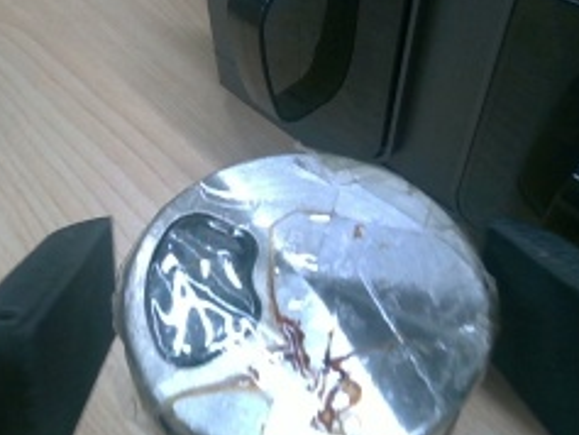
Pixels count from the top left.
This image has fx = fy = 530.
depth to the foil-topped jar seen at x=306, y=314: 7.3 cm
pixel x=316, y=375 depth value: 6.8 cm
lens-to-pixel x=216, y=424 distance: 6.6 cm
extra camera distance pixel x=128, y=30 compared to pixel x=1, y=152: 8.5 cm
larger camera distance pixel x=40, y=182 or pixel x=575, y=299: pixel x=40, y=182
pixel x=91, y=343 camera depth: 8.4 cm
